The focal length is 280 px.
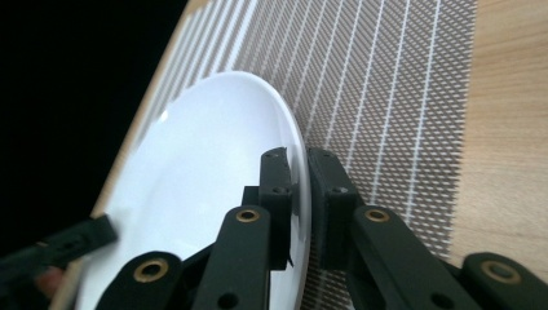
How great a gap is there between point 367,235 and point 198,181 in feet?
0.438

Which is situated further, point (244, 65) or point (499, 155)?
point (244, 65)

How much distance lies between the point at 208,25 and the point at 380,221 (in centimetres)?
27.5

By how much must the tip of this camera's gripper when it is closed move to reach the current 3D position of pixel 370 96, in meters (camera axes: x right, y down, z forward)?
(0.032, -0.031, 0.006)

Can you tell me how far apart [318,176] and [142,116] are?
282mm

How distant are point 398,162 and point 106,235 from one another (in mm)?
204

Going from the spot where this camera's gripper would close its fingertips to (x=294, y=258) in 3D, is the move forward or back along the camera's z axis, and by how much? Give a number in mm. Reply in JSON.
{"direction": "back", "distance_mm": 30}

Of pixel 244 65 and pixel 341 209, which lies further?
pixel 244 65

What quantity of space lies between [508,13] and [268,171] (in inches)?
3.83

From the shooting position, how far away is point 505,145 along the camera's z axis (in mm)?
81

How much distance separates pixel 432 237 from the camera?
84mm

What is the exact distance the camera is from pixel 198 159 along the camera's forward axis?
0.608ft

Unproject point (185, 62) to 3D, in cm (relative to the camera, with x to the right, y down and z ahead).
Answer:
(-8.9, -9.3, 28.3)

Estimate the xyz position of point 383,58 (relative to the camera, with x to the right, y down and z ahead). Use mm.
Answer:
(48, -42, 122)

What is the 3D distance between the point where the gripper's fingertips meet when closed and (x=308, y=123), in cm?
3.3

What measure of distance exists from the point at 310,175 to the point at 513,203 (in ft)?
0.181

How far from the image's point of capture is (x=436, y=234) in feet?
0.276

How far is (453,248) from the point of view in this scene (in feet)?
0.263

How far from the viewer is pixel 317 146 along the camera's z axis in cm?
12.7

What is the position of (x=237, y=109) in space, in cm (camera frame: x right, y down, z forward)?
(-2.1, -2.7, 16.6)

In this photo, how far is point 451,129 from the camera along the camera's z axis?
0.092m

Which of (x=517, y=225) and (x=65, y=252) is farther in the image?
(x=65, y=252)

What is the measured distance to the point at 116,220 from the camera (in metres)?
0.217

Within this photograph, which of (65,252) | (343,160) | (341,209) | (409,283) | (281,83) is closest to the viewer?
(409,283)

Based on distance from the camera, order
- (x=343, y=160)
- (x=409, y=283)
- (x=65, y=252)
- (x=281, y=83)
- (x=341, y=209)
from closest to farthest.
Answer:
1. (x=409, y=283)
2. (x=341, y=209)
3. (x=343, y=160)
4. (x=281, y=83)
5. (x=65, y=252)

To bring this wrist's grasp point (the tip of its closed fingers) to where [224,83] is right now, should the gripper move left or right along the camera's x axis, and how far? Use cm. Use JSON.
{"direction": "left", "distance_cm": 3.9}

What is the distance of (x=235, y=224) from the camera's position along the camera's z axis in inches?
2.51
